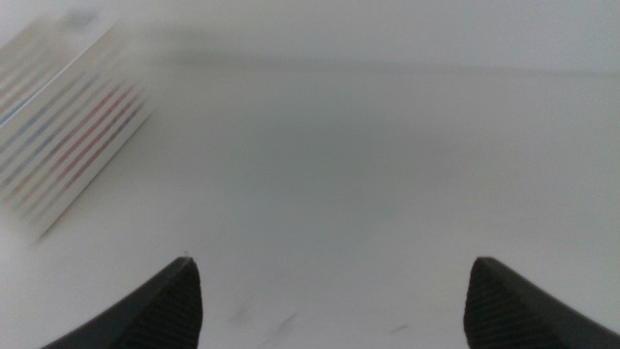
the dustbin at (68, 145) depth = 57.2 centimeters
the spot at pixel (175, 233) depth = 51.6 centimeters
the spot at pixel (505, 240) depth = 41.2 centimeters
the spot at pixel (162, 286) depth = 9.8 centimeters
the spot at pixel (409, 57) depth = 59.5 centimeters
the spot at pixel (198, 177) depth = 57.1 centimeters
